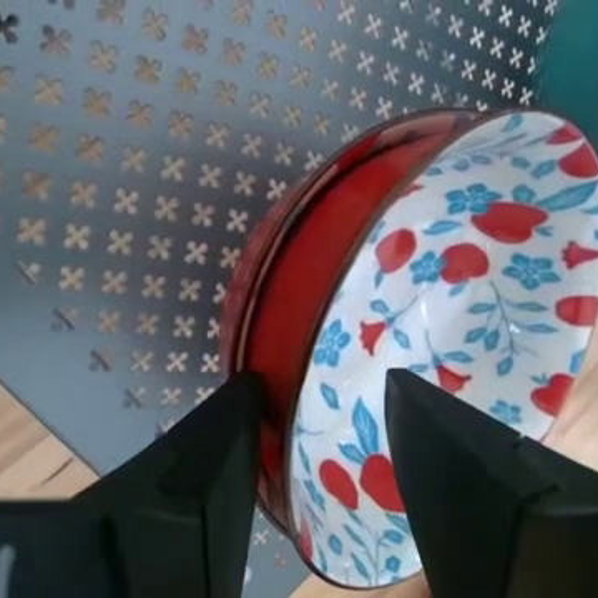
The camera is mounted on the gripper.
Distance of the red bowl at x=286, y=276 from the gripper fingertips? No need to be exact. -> 27 millimetres.
